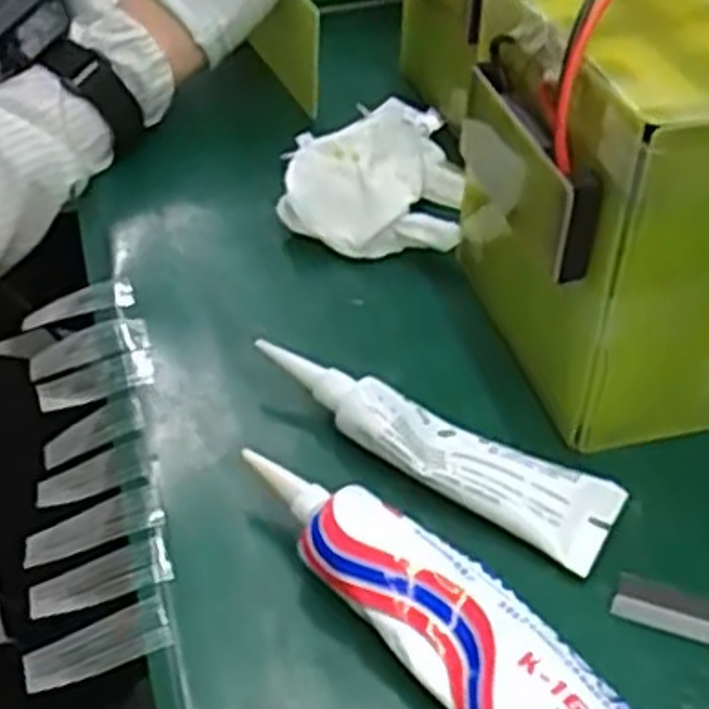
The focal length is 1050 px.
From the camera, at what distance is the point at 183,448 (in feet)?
1.366

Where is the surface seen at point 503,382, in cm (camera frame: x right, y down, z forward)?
(6.5, 1.2, 45.8)

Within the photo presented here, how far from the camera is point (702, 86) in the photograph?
34.4cm

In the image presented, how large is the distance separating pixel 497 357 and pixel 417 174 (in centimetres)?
12.3

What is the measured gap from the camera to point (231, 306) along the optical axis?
481mm

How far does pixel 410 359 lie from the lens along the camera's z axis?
45.9cm

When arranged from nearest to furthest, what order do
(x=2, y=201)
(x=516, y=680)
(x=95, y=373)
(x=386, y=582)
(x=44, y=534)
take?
(x=516, y=680)
(x=386, y=582)
(x=44, y=534)
(x=95, y=373)
(x=2, y=201)

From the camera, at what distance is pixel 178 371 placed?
0.444 m

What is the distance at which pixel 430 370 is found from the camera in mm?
457

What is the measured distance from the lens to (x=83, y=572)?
0.374 m

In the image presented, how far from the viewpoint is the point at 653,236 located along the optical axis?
1.162ft

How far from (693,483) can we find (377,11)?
0.445m

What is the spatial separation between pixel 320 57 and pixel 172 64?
98 mm

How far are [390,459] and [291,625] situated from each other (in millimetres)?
77

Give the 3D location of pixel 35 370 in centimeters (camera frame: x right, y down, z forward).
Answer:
(-14.1, 0.7, 46.3)

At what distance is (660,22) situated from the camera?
0.377m

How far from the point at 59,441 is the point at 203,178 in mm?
237

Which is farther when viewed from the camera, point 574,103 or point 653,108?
point 574,103

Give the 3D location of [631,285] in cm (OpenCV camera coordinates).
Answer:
(9.7, -2.4, 36.7)

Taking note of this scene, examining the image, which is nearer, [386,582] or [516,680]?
[516,680]

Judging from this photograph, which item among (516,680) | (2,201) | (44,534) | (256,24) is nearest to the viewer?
(516,680)

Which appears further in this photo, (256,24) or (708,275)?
(256,24)

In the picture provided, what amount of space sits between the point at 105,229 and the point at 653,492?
35.5cm
